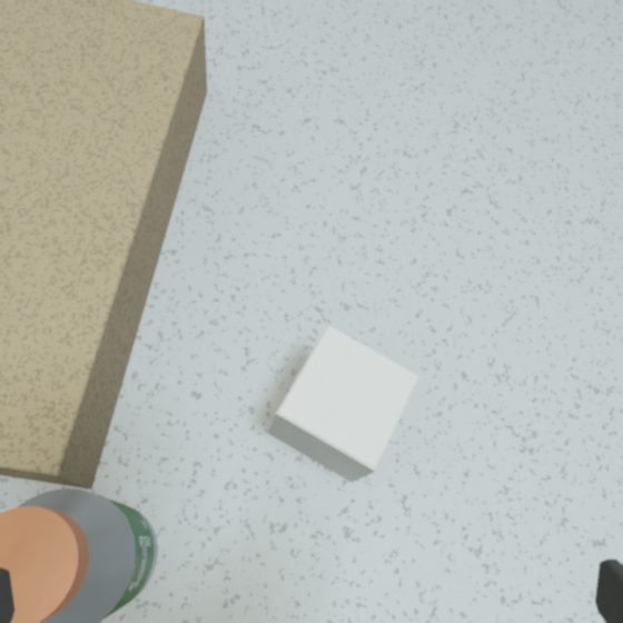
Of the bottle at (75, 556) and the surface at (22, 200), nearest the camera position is the bottle at (75, 556).
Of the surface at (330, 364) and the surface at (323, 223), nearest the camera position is the surface at (330, 364).
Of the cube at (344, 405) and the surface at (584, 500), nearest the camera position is the cube at (344, 405).
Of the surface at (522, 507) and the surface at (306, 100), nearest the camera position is the surface at (522, 507).
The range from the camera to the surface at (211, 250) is 0.316 m.
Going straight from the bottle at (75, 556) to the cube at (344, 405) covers 0.126 m.
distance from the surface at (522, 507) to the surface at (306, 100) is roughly 0.291 m
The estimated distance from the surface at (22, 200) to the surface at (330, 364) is 0.161 m.
